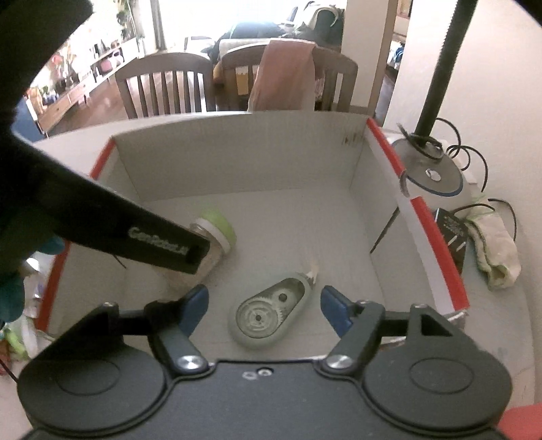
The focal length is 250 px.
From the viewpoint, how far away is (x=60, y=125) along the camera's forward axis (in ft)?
6.370

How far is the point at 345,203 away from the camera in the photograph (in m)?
0.306

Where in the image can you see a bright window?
[190, 20]

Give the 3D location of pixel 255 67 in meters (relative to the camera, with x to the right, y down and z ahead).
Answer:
(-0.036, -0.574, 0.757)

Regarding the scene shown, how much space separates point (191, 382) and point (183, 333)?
21 mm

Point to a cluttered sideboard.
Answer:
(64, 98)

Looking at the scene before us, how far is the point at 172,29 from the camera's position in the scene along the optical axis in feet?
10.170

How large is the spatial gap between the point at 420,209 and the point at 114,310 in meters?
0.208

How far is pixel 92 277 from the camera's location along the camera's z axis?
16.9 cm

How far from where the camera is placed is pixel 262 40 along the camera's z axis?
1304 millimetres

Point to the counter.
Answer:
(501,325)

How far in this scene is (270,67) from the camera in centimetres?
71.0

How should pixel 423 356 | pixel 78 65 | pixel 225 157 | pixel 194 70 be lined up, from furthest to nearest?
pixel 78 65 → pixel 194 70 → pixel 225 157 → pixel 423 356

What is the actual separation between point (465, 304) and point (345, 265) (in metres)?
0.146

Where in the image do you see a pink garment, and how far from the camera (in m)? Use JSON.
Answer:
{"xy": [284, 72], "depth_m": 0.717}

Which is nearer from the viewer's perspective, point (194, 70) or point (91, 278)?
point (91, 278)

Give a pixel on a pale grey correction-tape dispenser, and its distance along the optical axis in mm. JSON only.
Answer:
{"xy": [271, 312], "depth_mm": 218}

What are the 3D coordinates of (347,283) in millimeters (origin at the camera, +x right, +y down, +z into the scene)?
(84, 54, 248)

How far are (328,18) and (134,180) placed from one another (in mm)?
1719

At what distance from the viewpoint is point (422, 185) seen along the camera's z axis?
0.938 ft

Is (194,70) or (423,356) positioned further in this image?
(194,70)

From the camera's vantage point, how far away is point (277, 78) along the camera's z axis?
734 millimetres
